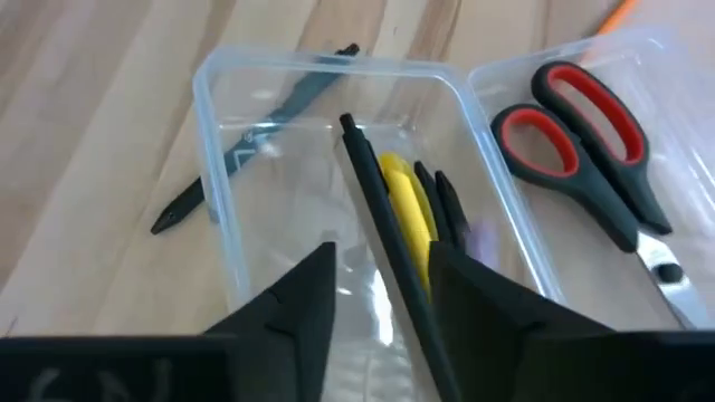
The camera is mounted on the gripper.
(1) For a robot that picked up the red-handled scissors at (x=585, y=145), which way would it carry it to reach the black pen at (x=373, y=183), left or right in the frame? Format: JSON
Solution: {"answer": "left"}
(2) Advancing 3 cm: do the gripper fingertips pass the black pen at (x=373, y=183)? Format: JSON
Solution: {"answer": false}
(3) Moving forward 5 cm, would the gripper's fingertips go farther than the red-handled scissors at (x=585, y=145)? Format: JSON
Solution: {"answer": false}
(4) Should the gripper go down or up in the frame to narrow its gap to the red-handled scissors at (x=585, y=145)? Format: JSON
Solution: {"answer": "up"}
